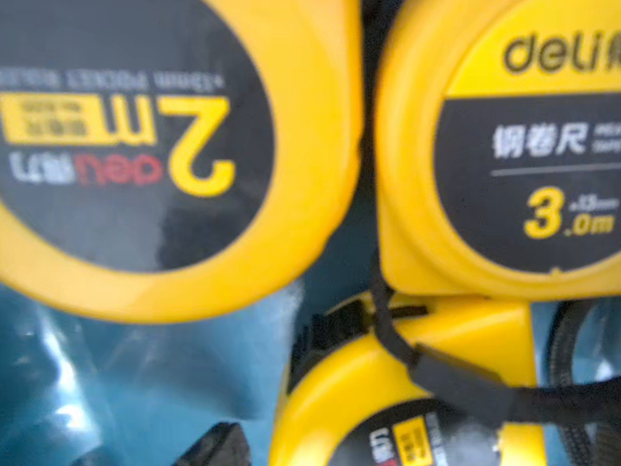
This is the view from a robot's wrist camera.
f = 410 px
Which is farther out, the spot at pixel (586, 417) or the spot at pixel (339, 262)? The spot at pixel (339, 262)
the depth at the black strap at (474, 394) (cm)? 6.3 cm
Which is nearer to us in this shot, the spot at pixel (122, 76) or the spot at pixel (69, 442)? The spot at pixel (122, 76)
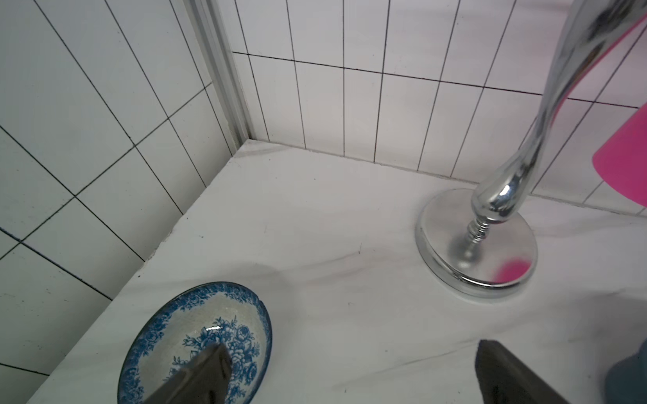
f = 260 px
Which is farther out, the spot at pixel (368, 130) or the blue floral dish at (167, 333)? The spot at pixel (368, 130)
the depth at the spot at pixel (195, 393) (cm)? 7.8 cm
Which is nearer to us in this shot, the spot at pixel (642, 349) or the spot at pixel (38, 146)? The spot at pixel (642, 349)
